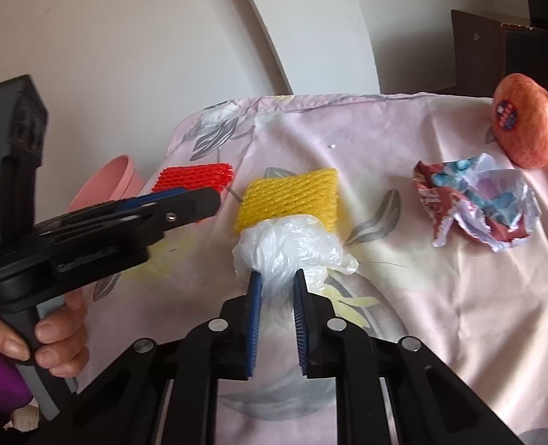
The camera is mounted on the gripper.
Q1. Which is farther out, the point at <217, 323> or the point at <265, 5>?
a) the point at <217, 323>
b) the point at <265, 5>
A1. b)

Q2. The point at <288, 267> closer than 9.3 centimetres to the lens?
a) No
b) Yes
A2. a)

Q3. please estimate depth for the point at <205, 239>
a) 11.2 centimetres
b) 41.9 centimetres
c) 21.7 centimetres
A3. c)

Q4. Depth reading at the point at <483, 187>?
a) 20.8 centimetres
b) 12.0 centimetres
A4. b)

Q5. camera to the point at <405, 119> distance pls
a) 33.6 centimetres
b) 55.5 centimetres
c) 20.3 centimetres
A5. c)

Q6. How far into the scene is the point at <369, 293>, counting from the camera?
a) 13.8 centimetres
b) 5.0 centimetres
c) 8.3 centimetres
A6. a)

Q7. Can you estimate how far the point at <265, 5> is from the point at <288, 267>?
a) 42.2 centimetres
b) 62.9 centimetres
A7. b)

